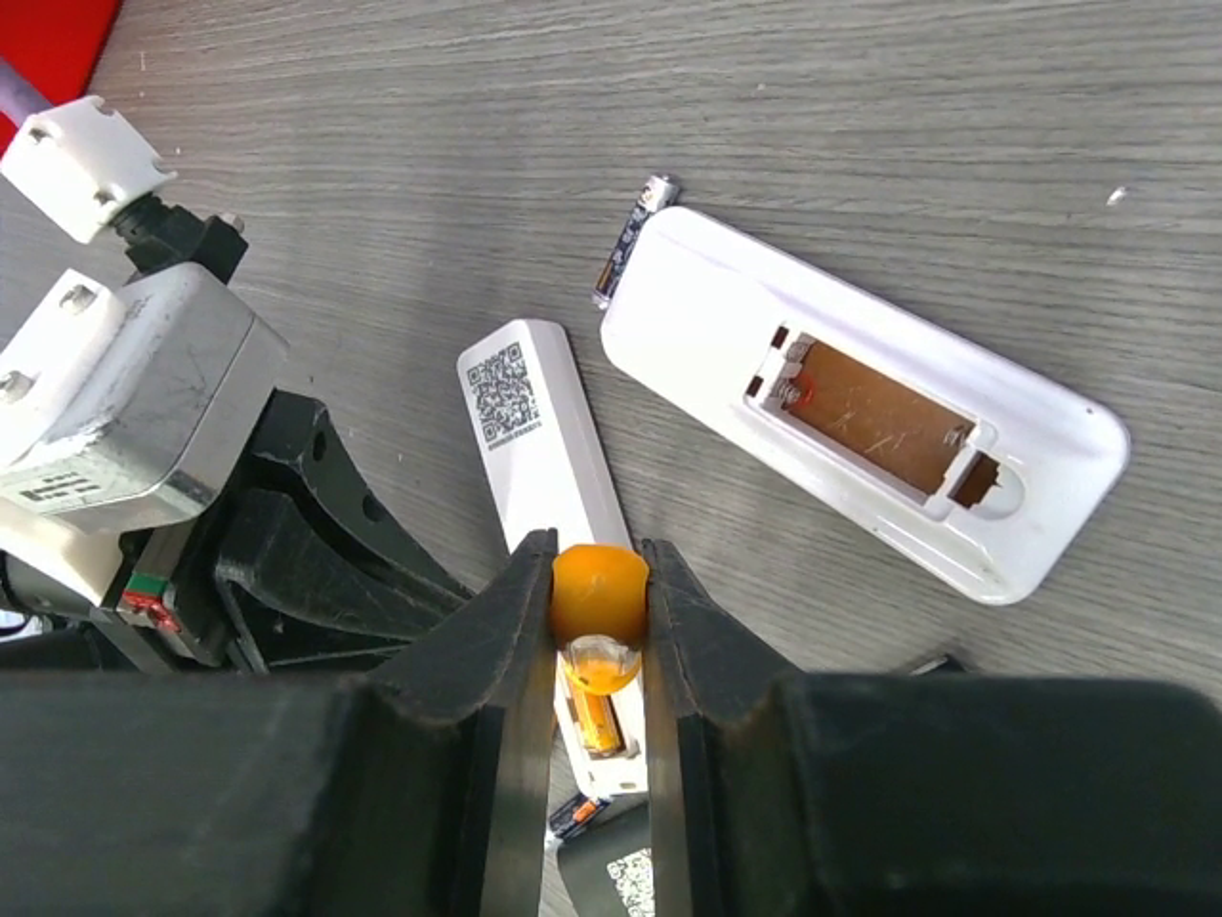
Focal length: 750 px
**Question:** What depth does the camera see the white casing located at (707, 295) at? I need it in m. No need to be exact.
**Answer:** 0.20 metres

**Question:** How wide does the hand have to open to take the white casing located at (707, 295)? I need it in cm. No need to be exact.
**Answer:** 5 centimetres

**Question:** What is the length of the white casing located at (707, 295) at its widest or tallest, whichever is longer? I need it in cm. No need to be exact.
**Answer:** 13 centimetres

